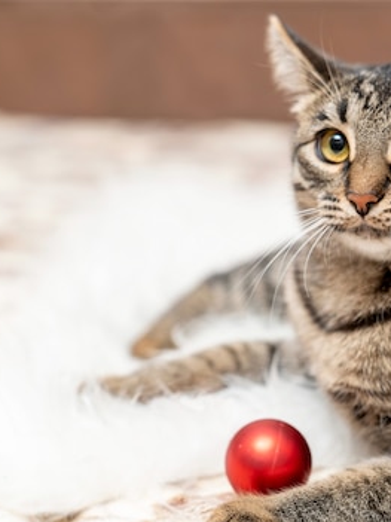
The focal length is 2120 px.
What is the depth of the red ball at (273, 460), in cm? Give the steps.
Opposite edges: (224, 457), (312, 457)
Real size ≈ 3.3 cm
Size in pixels = 312 − 224 = 88 px
Distance from the camera = focal length × real size ÷ size in pixels = 2120 × 3.3 ÷ 88 = 79.5 cm
